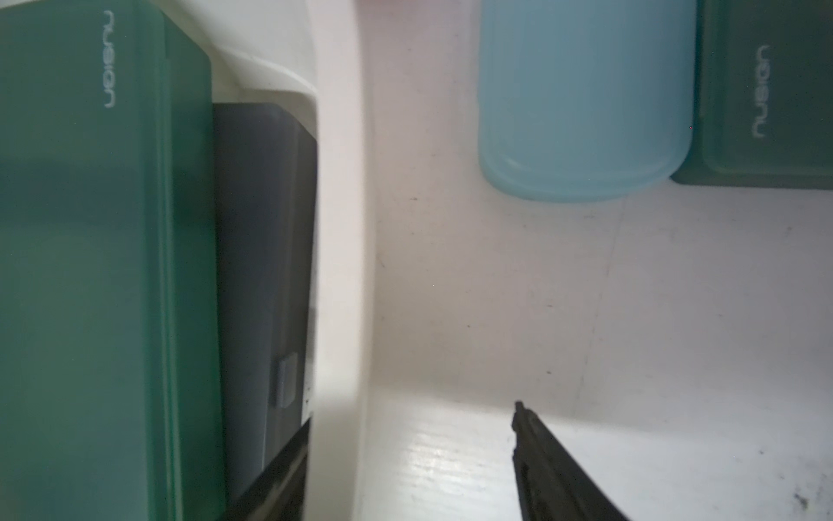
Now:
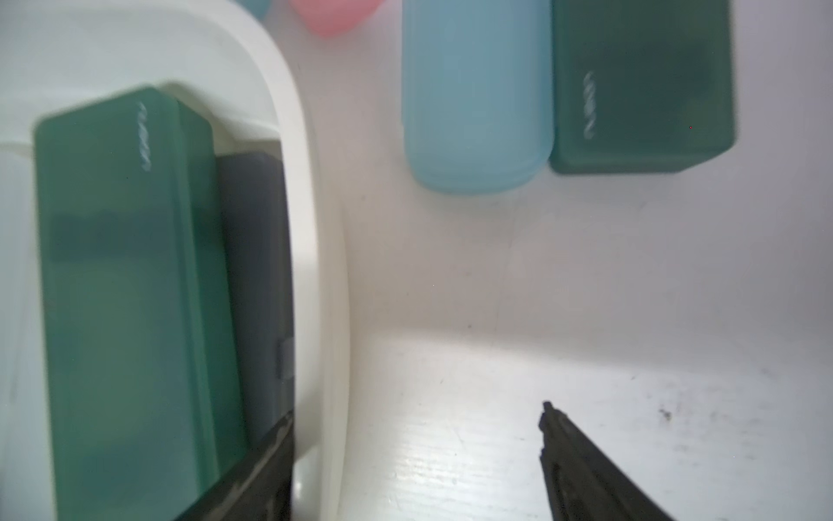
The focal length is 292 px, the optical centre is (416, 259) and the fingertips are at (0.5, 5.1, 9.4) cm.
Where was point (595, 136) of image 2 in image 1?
[765, 138]
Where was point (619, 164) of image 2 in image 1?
[791, 178]
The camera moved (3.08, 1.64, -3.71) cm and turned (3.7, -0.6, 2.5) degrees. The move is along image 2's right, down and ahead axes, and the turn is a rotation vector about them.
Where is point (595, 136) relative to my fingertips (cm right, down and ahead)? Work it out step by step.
Same point in image 1: (765, 138)
Lens distortion: small
With the camera's turn undone = (765, 138) rotated by (-3.7, 0.6, -2.5) degrees = (758, 143)
Parallax in x = 758 − 595 = 163 px
Pixels from centre = 758 − 416 = 342 px
Depth = (focal length × move right − pixels from centre × move ahead) ÷ parallax = (292 × 3.08 − 342 × (-3.71)) ÷ 163 = (899.36 − (-1268.82)) ÷ 163 = 2168.18 ÷ 163 = 13.3 cm
Right of the camera ≈ 8.1 cm
Down from the camera ≈ -5.2 cm
From the fingertips = (right, down, depth) − fingertips = (8.1, -5.2, 13.3) − (0.5, 5.1, 9.4) = (7.6, -10.3, 3.9) cm
Would the fingertips close on that exact spot? no
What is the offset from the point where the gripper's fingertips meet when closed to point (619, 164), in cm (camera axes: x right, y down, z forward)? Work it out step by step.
Same point in image 1: (791, 178)
Lens distortion: small
With the camera's turn undone = (791, 178) rotated by (-3.7, 0.6, -2.5) degrees = (789, 181)
Parallax in x = 789 − 619 = 170 px
Pixels from centre = 789 − 416 = 373 px
Depth = (focal length × move right − pixels from centre × move ahead) ÷ parallax = (292 × 3.08 − 373 × (-3.71)) ÷ 170 = (899.36 − (-1383.83)) ÷ 170 = 2283.19 ÷ 170 = 13.4 cm
Right of the camera ≈ 9.3 cm
Down from the camera ≈ -4.0 cm
From the fingertips = (right, down, depth) − fingertips = (9.3, -4.0, 13.4) − (0.5, 5.1, 9.4) = (8.8, -9.1, 4.0) cm
Would the fingertips close on that exact spot? no
